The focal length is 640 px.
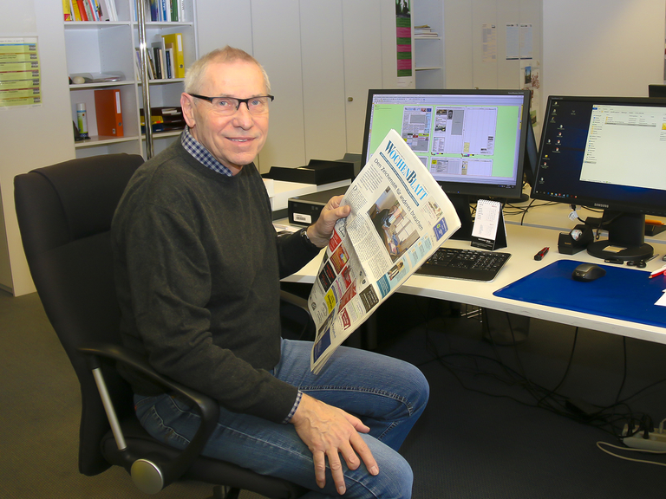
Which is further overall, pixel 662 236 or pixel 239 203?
pixel 662 236

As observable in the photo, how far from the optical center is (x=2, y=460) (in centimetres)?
225

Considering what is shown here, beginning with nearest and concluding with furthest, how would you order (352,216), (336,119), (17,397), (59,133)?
(352,216) < (17,397) < (59,133) < (336,119)

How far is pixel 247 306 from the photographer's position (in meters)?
1.36

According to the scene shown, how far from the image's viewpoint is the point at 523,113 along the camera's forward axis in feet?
6.57

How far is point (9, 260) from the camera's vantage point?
3.97 meters

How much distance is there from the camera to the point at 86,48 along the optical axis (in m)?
4.33

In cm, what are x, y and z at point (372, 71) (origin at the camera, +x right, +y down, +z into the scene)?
(34, -152, 545)

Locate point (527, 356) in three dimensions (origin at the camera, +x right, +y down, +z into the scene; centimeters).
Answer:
(89, 49, 289)

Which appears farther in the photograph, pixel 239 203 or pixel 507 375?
pixel 507 375

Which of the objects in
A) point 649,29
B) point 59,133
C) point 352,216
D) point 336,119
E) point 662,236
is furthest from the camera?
point 649,29

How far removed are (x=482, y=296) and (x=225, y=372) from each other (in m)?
0.73

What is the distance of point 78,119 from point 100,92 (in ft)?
0.76

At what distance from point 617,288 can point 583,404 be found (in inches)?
36.4

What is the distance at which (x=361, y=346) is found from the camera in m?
2.49

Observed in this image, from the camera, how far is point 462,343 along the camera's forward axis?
10.1 ft

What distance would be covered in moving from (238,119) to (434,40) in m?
5.26

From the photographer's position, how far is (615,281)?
1700 mm

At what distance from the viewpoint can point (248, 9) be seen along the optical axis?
4536 mm

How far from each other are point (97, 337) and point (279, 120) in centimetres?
366

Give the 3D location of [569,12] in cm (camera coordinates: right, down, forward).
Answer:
(261, -262, 701)

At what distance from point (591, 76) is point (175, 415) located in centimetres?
686

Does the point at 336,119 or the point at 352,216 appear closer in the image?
the point at 352,216
